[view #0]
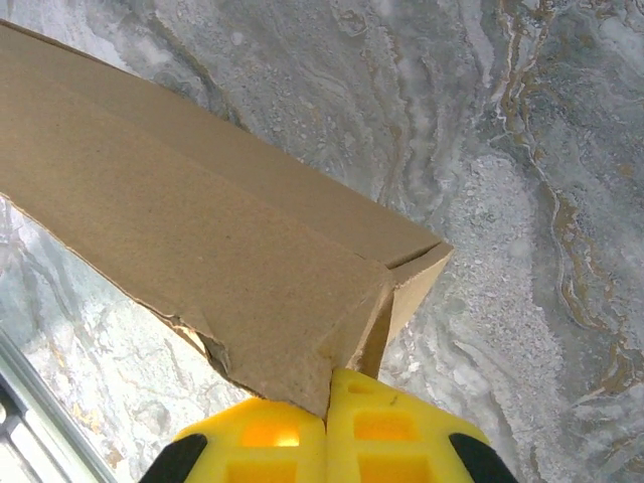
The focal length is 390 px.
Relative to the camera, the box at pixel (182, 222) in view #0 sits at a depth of 114 millimeters.
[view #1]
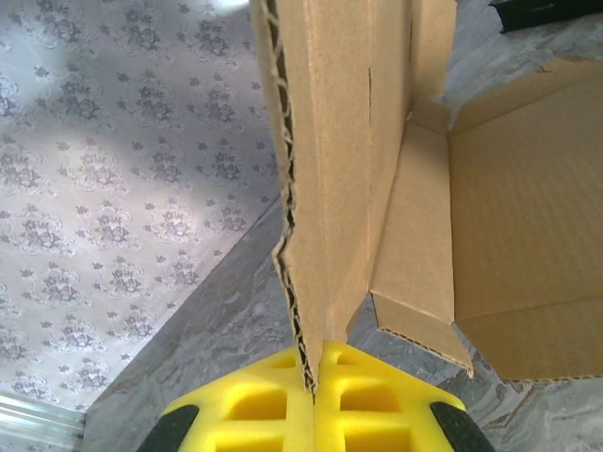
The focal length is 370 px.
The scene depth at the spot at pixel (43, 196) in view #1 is 477 millimeters.
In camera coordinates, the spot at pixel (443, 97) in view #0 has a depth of 265 millimeters.
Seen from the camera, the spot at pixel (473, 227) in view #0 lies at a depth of 260 millimeters.
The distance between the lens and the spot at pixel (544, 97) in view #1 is 341 millimeters.
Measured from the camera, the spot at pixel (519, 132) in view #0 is 251 millimeters away.
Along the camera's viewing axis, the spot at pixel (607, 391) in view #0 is 238 millimeters out.
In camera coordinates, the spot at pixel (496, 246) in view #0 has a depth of 256 millimeters.
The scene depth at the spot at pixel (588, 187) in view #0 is 240 millimeters.
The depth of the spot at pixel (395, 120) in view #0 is 275 millimeters.
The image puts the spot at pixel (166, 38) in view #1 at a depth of 467 millimeters.
